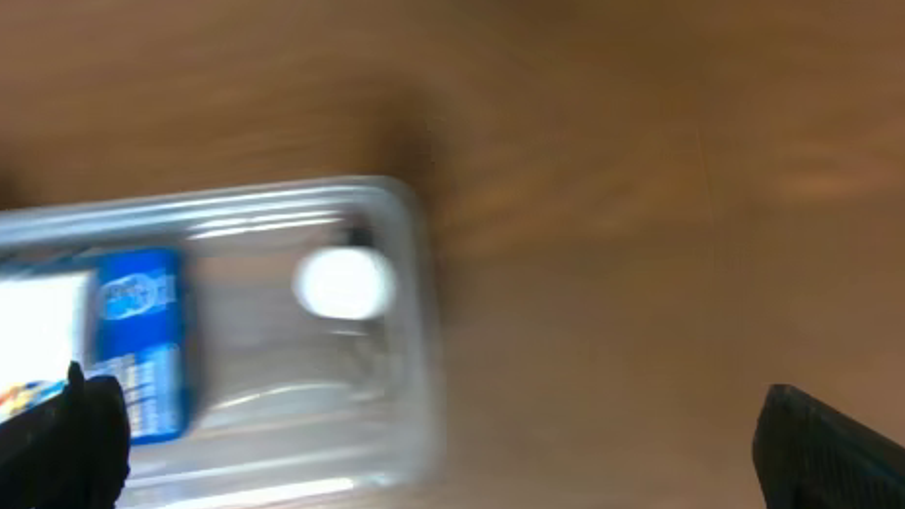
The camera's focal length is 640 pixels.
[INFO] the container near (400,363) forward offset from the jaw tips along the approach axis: 22.3 cm
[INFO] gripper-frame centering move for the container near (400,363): left by 2.5 cm; down by 16.8 cm
